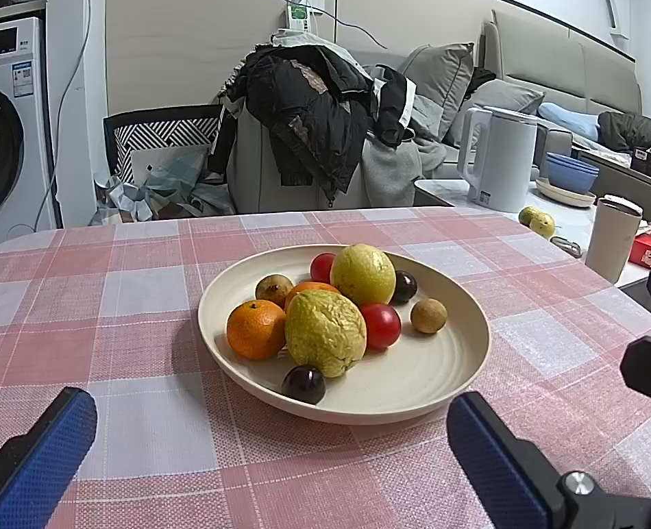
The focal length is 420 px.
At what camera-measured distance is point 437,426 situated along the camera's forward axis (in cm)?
25.3

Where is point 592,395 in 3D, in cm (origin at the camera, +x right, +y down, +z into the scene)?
(22.2, 10.3, 28.3)

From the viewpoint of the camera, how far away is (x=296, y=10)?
5.528 feet

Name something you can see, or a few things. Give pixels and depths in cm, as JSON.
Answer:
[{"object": "cream plate", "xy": [427, 382], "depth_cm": 28.4}]

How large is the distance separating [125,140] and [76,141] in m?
0.32

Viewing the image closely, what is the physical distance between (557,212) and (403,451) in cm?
111.8

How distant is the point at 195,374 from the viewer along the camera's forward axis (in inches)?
11.07

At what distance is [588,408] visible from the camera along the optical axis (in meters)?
0.27

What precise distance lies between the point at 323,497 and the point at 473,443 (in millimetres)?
139

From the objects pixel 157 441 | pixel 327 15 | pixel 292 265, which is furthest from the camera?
pixel 327 15

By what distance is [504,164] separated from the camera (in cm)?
101.3

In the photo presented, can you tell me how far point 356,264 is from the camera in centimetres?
34.3

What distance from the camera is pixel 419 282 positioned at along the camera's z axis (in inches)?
15.62

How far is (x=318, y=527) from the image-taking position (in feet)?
0.59

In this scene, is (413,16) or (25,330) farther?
(413,16)

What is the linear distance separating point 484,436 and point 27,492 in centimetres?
9.8

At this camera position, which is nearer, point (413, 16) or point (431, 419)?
point (431, 419)

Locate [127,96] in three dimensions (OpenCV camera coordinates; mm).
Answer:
(-835, -736, 1579)
